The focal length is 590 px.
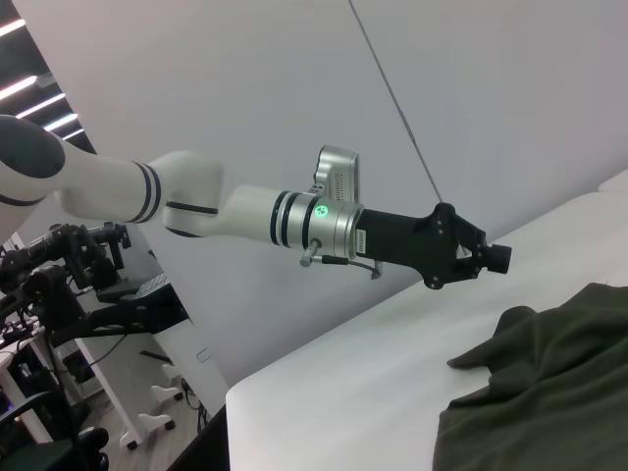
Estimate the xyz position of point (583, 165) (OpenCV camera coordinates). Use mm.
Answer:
(397, -109, 905)

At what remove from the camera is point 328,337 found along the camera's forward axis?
812mm

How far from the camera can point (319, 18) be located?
0.813 metres

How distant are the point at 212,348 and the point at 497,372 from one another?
46.3 cm

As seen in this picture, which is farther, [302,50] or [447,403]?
[302,50]

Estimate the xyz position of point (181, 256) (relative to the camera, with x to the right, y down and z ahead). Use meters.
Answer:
(-0.191, 0.027, 0.817)

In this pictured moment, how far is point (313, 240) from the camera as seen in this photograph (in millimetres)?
579

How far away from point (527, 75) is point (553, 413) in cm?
60.6

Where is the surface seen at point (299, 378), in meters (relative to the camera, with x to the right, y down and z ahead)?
(-0.024, 0.169, 0.715)

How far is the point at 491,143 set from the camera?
87.9cm

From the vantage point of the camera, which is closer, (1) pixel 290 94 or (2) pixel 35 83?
(1) pixel 290 94

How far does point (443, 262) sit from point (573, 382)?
6.58 inches

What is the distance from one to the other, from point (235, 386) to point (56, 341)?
0.868 metres

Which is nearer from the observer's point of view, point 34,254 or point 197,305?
point 197,305

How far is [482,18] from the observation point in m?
0.855

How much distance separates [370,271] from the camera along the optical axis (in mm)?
866

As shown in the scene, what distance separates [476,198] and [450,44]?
0.224 metres

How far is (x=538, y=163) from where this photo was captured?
89.4 centimetres

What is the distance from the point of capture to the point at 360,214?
0.570 meters

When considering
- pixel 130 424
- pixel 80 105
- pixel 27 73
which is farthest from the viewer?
pixel 27 73

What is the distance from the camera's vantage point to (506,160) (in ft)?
2.906

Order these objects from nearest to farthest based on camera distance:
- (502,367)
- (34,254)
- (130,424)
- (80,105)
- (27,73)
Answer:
(502,367)
(80,105)
(34,254)
(130,424)
(27,73)

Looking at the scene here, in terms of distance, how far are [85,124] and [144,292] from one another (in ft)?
3.373
